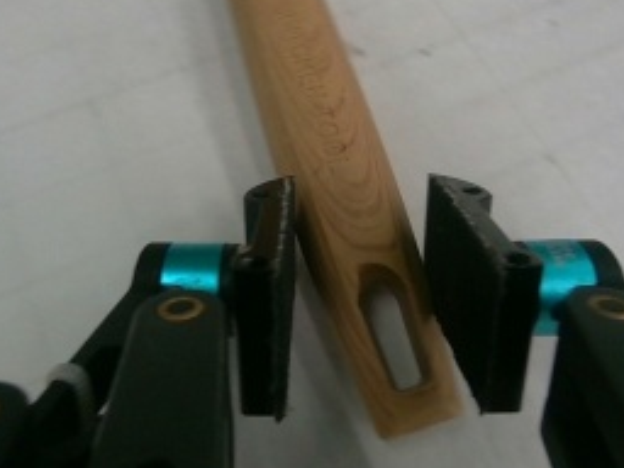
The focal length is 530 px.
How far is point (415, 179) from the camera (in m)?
0.123
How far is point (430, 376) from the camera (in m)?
0.088
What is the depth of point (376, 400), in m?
0.097
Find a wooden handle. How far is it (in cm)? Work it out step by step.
Pixel: (354, 235)
Endpoints: (298, 184), (384, 156)
Span in the image = √((384 - 298)² + (184 - 156)²) = 90 px
Physical span ≈ 1.6 cm
Distance = focal length · physical span / span in the image = 530 · 1.6 / 90 = 9.4 cm
